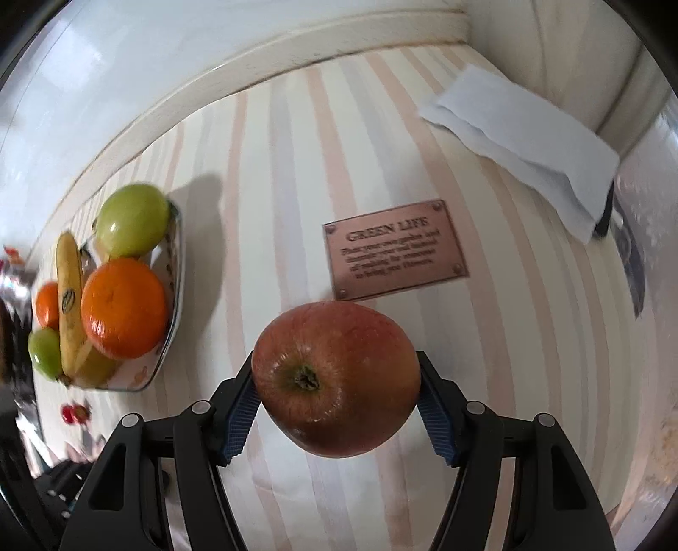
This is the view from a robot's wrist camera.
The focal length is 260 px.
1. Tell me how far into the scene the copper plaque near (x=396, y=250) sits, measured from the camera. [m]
0.135
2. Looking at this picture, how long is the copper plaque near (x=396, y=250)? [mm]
72
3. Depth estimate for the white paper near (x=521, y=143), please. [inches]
4.5
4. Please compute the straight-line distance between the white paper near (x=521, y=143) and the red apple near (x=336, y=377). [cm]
16.8
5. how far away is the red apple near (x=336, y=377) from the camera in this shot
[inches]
2.9
